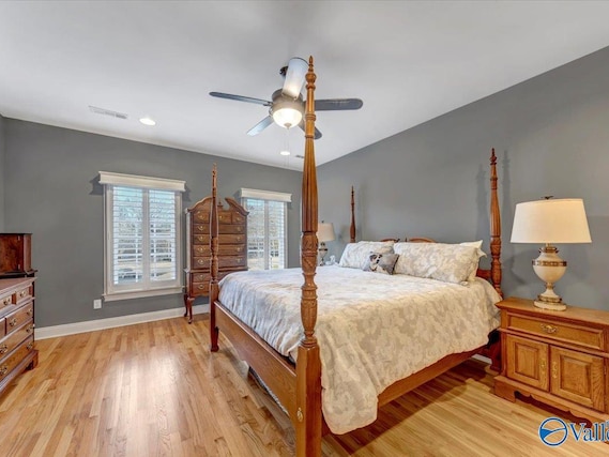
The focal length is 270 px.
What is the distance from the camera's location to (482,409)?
199cm

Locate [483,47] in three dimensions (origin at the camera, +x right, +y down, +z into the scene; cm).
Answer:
(141, -142, 207)

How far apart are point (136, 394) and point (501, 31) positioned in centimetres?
395

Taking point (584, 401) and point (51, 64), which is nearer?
point (584, 401)

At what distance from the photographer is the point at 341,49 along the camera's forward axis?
2077 millimetres

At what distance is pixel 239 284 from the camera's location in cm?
260

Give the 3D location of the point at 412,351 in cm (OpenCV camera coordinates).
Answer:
(73, 83, 179)

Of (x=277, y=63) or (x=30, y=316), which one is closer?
(x=277, y=63)

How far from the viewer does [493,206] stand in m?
2.55

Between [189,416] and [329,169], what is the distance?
435 cm

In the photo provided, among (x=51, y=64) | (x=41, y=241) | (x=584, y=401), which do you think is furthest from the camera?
(x=41, y=241)

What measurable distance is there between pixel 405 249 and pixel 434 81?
1.74 meters

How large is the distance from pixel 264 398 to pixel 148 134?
12.2 feet

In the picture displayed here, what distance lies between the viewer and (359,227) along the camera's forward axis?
4.47 meters

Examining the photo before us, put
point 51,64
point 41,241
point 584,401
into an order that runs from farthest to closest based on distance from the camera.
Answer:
point 41,241, point 51,64, point 584,401

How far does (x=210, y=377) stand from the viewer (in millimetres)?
2437

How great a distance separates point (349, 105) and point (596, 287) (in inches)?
97.8

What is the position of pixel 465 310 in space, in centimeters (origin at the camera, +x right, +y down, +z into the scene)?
(134, 69, 219)

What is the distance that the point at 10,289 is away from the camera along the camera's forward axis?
2247mm

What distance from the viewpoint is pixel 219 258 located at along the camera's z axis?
13.8ft

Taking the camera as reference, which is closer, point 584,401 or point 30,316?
point 584,401

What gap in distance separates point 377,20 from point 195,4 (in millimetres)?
1188

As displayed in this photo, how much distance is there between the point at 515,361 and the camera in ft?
6.91
